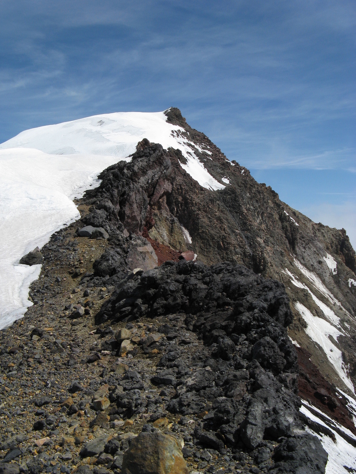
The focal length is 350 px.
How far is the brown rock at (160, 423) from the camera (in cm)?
707.0
